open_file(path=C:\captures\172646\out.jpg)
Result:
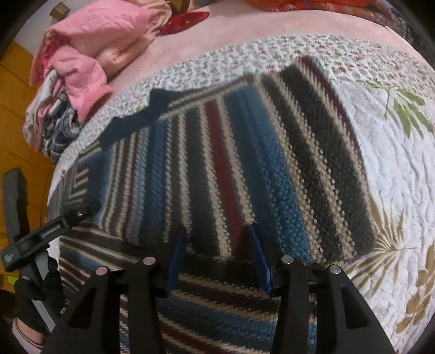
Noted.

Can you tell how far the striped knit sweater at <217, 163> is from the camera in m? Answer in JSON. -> {"result_m": 0.137}
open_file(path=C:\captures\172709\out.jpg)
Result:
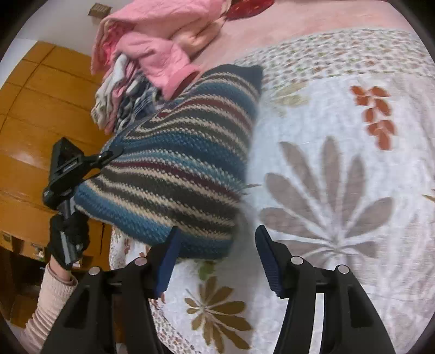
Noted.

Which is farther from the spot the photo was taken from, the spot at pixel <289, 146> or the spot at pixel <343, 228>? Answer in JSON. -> {"result": "spot at pixel <289, 146>"}
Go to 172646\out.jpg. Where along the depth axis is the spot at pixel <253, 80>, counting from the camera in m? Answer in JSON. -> {"result_m": 0.149}
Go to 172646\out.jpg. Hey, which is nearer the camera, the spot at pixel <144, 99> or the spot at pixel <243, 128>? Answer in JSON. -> {"result": "spot at pixel <243, 128>"}
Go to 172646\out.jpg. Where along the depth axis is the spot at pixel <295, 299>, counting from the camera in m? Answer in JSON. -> {"result_m": 0.048}
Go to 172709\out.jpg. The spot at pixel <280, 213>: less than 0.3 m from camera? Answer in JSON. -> {"result": true}
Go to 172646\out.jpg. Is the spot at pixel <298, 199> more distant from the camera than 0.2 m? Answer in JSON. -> {"result": false}
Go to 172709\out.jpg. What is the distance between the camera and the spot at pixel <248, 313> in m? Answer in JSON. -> {"result_m": 0.172}
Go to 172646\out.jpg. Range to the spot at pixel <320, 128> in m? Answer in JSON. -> {"result_m": 0.095}
